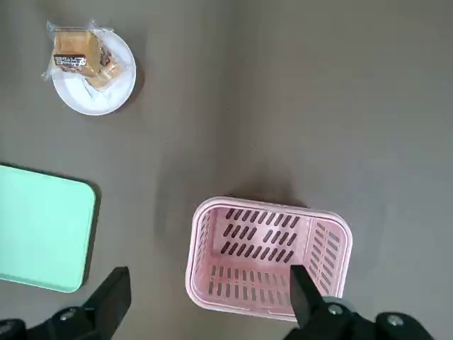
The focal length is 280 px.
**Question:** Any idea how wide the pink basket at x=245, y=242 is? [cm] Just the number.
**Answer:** 27.5

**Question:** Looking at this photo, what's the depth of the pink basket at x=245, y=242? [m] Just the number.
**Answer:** 0.624

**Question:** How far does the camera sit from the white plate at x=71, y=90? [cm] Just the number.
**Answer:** 60.0

